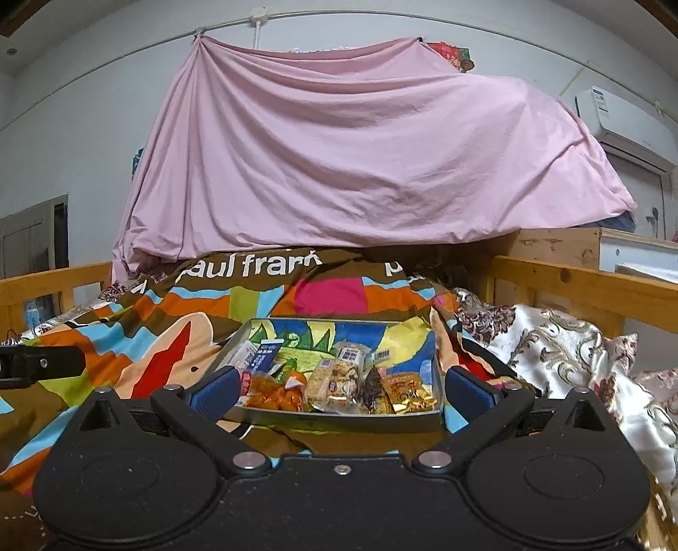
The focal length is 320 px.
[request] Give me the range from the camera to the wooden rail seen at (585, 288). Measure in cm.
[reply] 38.9 cm.
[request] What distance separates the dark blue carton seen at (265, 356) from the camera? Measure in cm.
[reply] 49.7 cm.
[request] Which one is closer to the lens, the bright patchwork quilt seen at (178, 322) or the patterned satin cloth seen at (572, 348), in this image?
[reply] The patterned satin cloth.
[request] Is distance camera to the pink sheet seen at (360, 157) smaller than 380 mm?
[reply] No.
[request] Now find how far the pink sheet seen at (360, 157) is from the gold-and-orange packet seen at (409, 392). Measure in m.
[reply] 0.601 m.
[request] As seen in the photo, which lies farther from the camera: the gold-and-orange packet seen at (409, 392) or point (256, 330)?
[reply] Point (256, 330).
